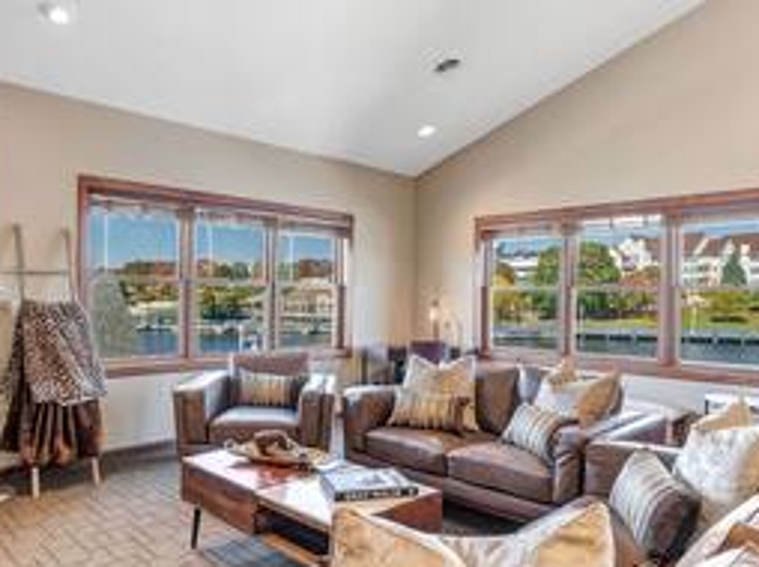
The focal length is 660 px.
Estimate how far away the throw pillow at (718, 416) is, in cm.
253.1
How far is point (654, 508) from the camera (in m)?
2.11
